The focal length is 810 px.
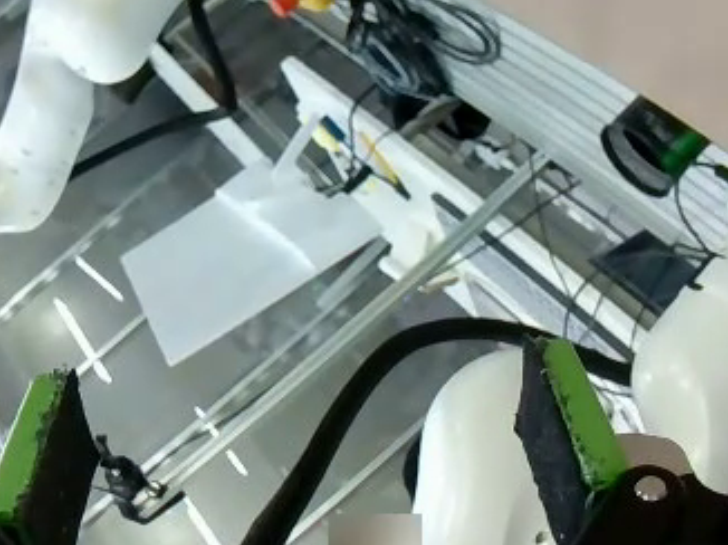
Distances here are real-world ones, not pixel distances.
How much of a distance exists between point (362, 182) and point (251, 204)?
203 millimetres

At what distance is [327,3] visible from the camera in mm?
1186

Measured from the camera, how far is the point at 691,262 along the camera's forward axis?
0.94m

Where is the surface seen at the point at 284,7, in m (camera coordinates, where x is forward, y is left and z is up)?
(1.203, 0.118, 0.406)

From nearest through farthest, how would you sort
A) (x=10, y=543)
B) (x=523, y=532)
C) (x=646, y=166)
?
(x=10, y=543)
(x=523, y=532)
(x=646, y=166)

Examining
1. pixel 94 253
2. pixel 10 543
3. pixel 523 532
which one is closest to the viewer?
pixel 10 543

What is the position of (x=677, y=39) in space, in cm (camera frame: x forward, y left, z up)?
(42.9, -18.1, 12.8)

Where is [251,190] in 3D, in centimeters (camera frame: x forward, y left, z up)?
(145.8, 20.3, 14.7)

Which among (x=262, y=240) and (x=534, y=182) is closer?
(x=534, y=182)

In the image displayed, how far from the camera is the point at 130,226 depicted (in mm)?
4046

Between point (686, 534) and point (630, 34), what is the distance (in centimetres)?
42.3

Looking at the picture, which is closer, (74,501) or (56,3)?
(74,501)

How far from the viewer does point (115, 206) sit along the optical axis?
4084 mm

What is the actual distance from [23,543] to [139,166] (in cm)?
425.0

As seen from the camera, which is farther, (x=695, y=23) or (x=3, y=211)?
(x=3, y=211)

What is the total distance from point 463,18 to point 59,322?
3437 mm

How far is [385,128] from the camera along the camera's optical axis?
1.22 m

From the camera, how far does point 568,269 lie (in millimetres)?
1049

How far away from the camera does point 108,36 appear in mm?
905

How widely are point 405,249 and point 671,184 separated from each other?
718 mm

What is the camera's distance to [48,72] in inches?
37.30

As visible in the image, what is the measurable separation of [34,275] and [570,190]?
11.574 ft

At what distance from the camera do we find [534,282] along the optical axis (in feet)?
3.71
